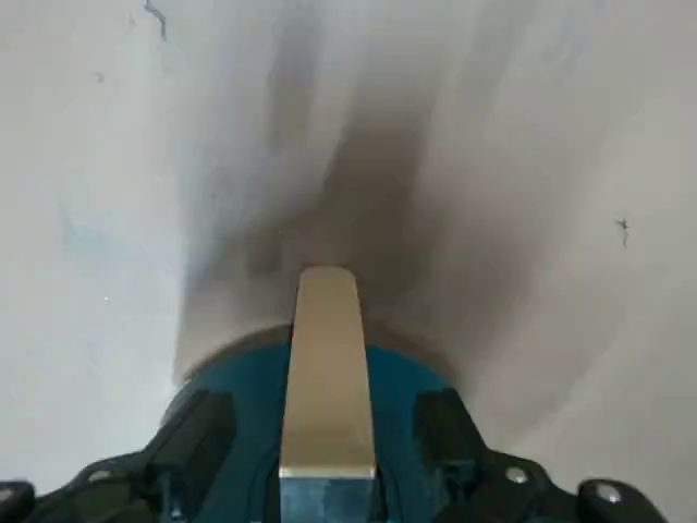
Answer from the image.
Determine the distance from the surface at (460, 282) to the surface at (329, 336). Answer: Around 4.4 inches.
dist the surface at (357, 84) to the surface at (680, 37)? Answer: Around 5.8 inches.
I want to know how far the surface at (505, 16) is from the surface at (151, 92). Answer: Around 6.2 inches.
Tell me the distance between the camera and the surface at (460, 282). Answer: Around 10.3 inches.
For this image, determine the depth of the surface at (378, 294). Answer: Around 10.2 inches.
